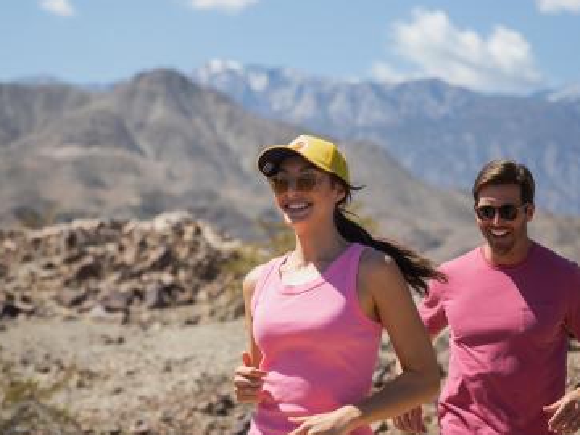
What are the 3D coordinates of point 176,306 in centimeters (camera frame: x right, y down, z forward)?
(-162, 128, 1274)

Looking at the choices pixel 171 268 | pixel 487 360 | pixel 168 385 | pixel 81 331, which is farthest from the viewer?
pixel 171 268

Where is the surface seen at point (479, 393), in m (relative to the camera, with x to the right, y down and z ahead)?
(0.67, 0.63, 3.10)

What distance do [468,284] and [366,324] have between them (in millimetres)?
873

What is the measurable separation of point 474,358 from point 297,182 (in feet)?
3.31

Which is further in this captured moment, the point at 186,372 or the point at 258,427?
the point at 186,372

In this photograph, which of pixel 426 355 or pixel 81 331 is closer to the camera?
pixel 426 355

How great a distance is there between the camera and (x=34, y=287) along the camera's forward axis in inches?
541

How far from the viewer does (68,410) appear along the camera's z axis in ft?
29.2

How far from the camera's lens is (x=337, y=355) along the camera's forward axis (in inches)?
97.5

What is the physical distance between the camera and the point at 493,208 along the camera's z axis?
3193 millimetres

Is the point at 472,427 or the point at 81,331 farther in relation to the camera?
the point at 81,331

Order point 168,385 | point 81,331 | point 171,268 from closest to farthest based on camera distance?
point 168,385 → point 81,331 → point 171,268

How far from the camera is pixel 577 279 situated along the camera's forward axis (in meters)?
3.14

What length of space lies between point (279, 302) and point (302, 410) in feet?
1.05

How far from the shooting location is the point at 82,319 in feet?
40.4

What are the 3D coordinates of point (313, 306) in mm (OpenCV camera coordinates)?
(67, 255, 2515)

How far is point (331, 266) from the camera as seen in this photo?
2.57 m

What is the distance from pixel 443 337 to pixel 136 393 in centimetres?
341

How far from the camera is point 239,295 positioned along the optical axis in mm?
12504

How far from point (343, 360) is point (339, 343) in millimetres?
52

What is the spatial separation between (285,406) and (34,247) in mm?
13876

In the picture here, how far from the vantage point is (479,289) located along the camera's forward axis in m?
3.20
